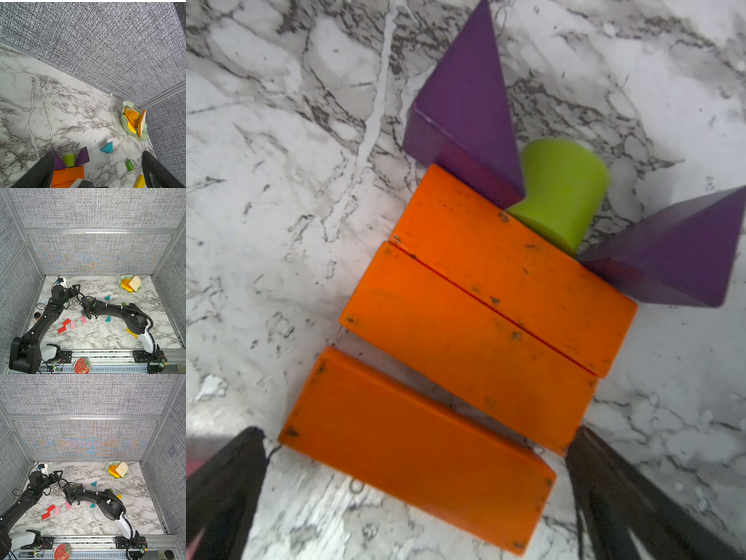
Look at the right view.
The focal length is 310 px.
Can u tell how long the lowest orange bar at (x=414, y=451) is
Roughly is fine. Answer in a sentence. My estimate is 88 mm.
